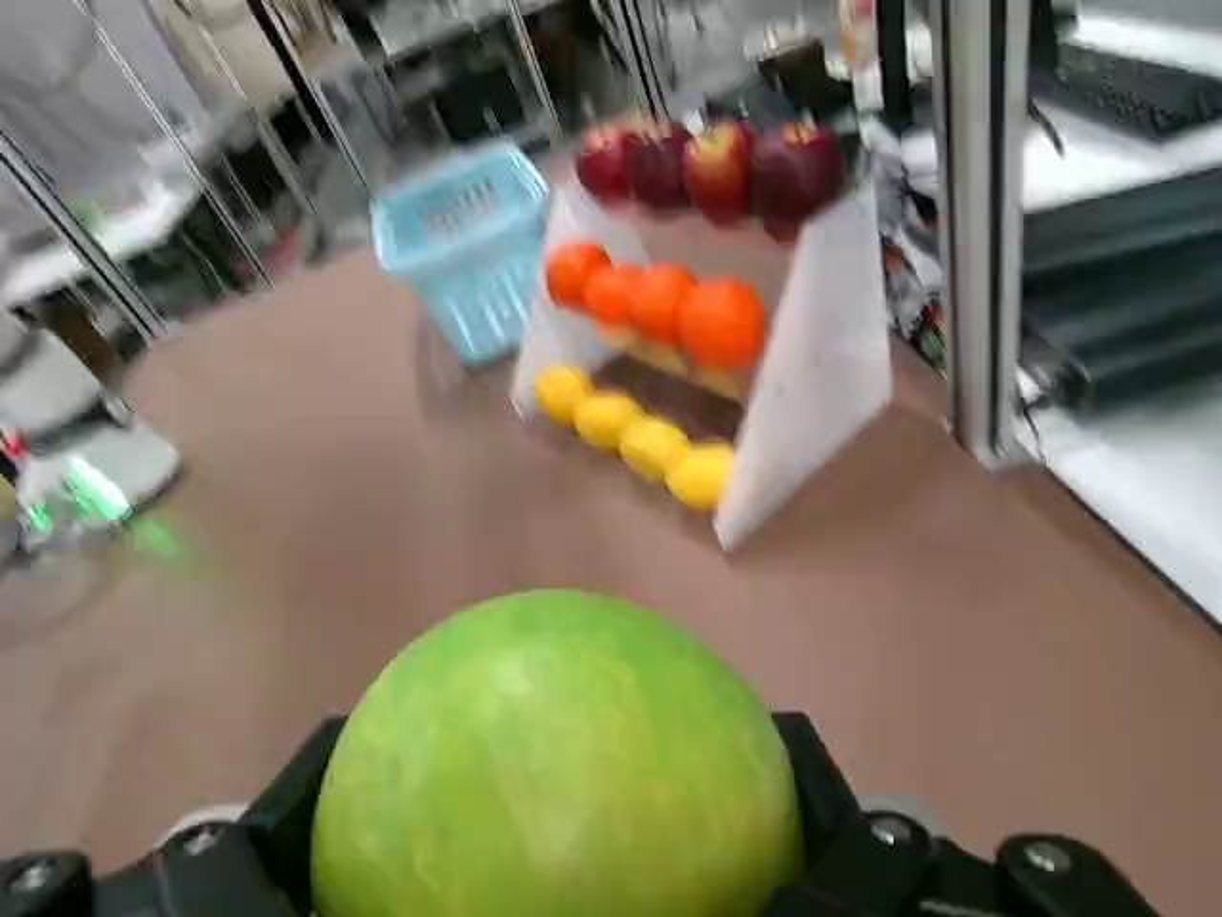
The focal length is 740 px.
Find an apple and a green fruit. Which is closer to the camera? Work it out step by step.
Apple: at (718, 153), depth ≈ 60.8 cm
Green fruit: at (554, 759), depth ≈ 9.8 cm
Compare the depths: 9.8 < 60.8
Closer: green fruit
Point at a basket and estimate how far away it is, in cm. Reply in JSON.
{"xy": [443, 253], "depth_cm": 88.1}
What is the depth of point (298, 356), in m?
1.225
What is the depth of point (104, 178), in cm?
238.8
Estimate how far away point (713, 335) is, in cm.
63.4
